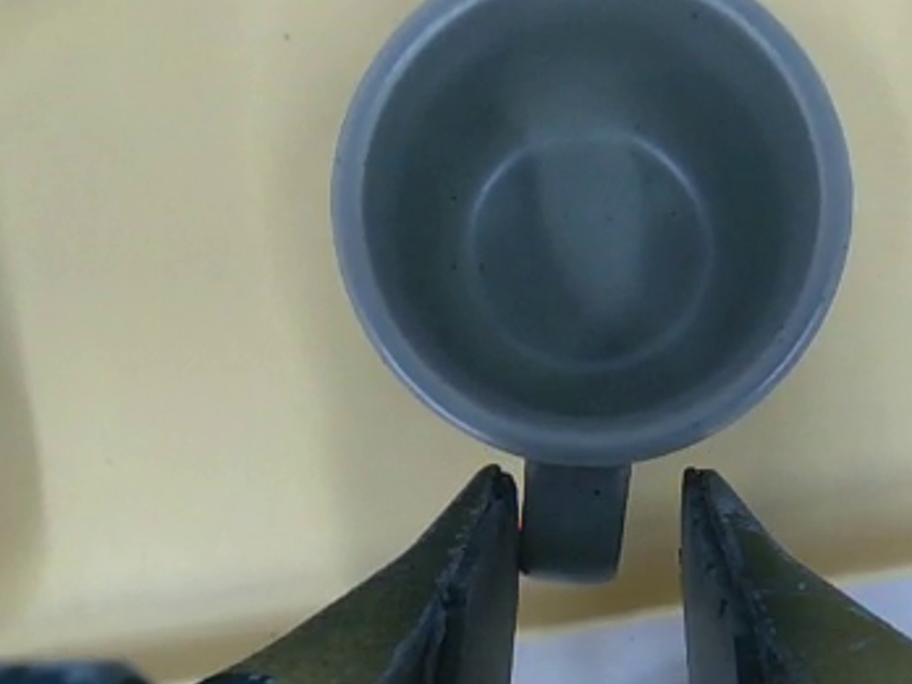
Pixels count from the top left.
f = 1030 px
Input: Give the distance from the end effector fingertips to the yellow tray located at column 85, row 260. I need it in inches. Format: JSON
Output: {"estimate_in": 4}
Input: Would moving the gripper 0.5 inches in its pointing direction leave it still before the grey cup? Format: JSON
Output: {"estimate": true}
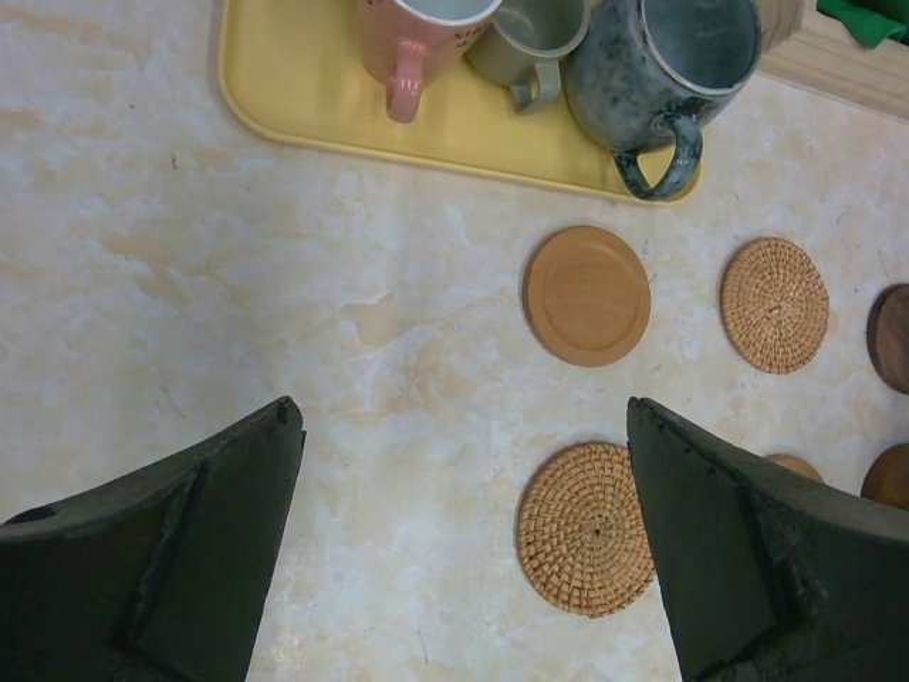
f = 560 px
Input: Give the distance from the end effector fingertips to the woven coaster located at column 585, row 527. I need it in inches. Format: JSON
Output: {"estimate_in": 9}
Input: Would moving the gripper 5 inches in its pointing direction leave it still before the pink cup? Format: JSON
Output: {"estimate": true}
